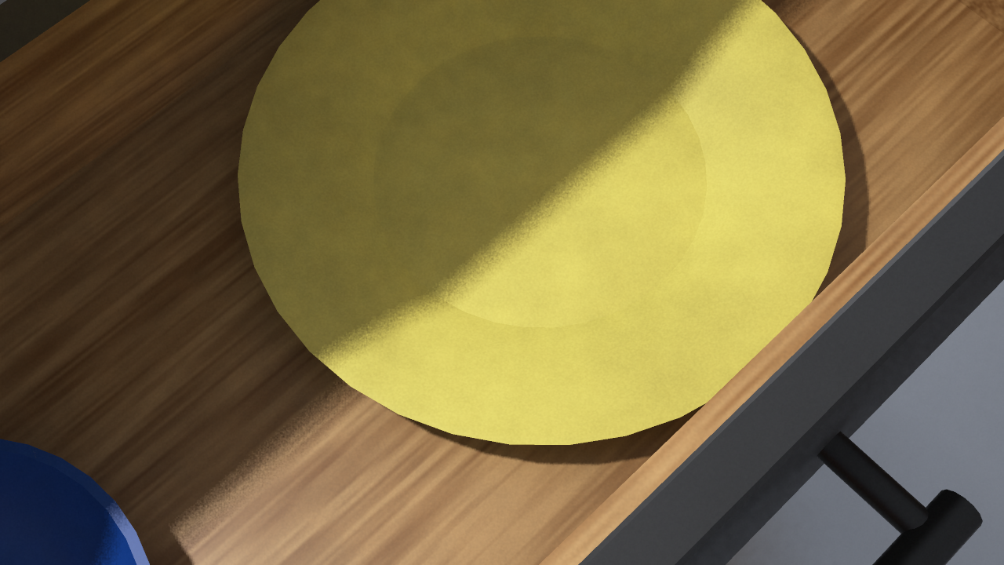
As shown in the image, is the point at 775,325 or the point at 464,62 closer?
the point at 775,325

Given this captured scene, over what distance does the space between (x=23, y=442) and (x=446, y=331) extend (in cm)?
12.6

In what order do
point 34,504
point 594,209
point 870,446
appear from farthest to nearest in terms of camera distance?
point 870,446
point 594,209
point 34,504

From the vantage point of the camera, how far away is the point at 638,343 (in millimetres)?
353

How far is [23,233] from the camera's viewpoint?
382 mm

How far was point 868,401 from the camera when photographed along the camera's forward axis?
278 mm

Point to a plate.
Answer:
(540, 204)

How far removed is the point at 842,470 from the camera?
10.83 inches

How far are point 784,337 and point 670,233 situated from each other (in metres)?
0.13

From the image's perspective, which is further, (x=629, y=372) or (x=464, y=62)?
(x=464, y=62)

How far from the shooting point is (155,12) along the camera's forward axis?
366mm

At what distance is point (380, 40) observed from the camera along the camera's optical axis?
0.40 m

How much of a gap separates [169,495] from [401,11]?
0.17m

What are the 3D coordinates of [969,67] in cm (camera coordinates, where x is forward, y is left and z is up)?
(40.2, -15.4, 7.1)

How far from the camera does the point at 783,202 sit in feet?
1.21

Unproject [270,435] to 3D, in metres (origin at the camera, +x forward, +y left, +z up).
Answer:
(0.354, 0.067, -0.044)

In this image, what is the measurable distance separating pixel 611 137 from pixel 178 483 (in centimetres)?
16.8

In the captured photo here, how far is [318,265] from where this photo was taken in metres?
0.36
